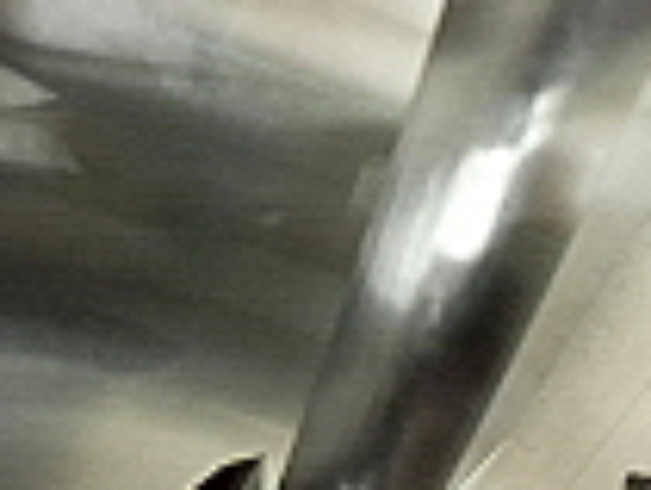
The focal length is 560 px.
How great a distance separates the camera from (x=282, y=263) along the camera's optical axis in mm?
197

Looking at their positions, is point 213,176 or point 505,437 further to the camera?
point 505,437

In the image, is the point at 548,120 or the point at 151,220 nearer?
the point at 548,120

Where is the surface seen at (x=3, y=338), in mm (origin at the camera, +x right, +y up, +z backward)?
(-89, -26, -161)

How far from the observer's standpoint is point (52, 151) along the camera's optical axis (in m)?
0.136

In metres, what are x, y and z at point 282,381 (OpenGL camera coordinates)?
(-0.018, -0.057, -0.235)

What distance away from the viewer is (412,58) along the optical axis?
0.166m

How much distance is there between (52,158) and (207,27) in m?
0.048

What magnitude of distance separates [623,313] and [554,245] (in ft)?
2.507

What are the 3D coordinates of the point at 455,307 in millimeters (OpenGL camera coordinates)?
(23, -11, -95)

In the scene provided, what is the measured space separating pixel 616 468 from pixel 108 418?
798 millimetres

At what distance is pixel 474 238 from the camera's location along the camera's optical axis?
0.091 m

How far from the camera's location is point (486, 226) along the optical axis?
9.1 cm

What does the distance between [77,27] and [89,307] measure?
0.083 metres

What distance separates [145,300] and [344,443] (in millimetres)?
96

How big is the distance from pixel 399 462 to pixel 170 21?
10.8 centimetres

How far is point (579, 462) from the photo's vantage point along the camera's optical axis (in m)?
0.800

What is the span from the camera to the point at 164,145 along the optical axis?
0.150 metres

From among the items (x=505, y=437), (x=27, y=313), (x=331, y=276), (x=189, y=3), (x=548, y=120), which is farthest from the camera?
(x=505, y=437)

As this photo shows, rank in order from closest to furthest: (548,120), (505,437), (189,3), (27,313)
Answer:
(548,120)
(189,3)
(27,313)
(505,437)

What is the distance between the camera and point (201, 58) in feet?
0.458

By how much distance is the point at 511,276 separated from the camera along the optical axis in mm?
95
